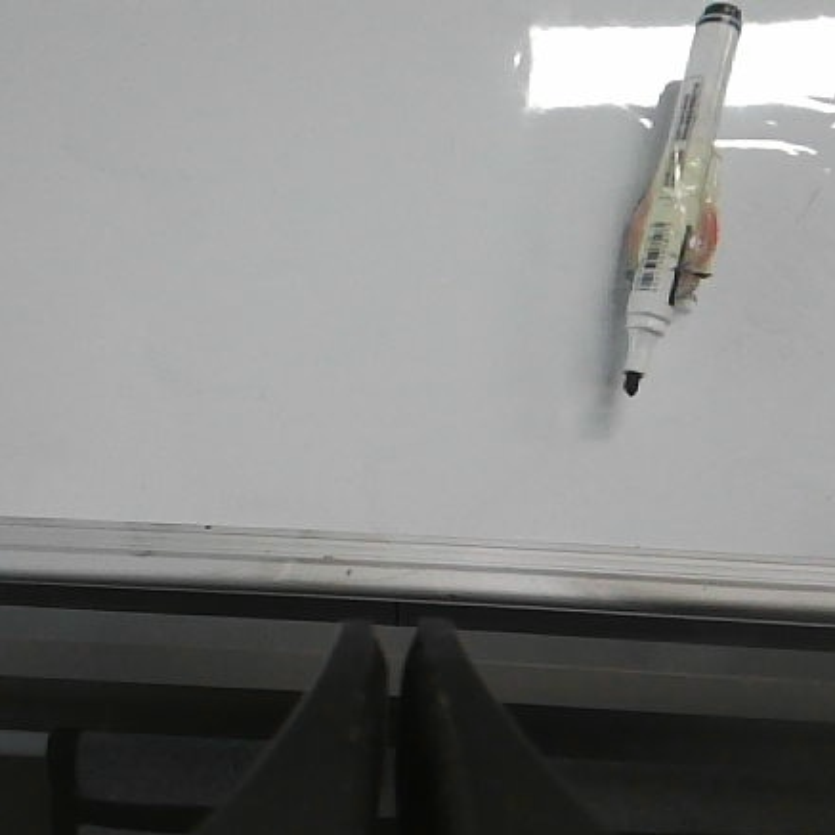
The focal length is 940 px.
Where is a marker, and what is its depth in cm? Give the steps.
Position in the image: (673, 228)
Endpoints: (644, 195), (715, 202)
Apparent size = √((715 - 644)² + (202 - 195)²) = 71 px
Physical size ≈ 2.4 cm
Depth = focal length · physical size / apparent size = 940 · 2.4 / 71 = 31.8 cm
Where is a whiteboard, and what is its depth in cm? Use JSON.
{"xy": [239, 262], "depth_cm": 32.9}
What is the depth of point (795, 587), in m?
0.307
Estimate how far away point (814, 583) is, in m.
0.307
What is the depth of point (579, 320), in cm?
32.5
